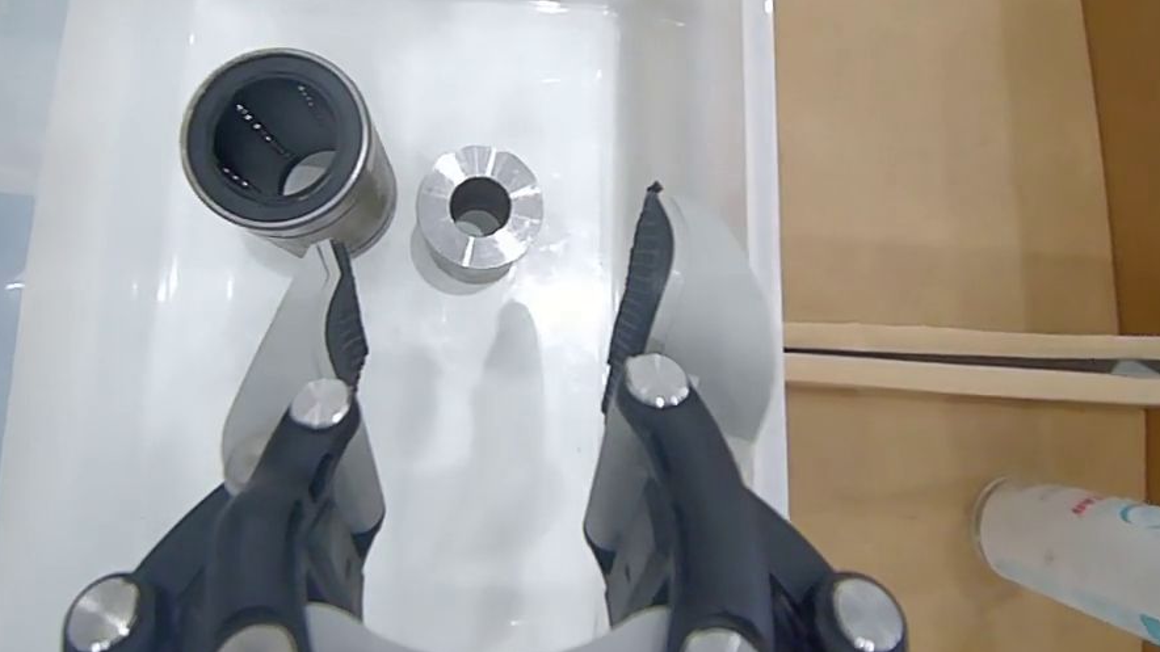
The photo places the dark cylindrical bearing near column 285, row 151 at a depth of 22 cm.
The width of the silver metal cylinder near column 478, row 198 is 4 cm.
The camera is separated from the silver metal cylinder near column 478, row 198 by 20 cm.
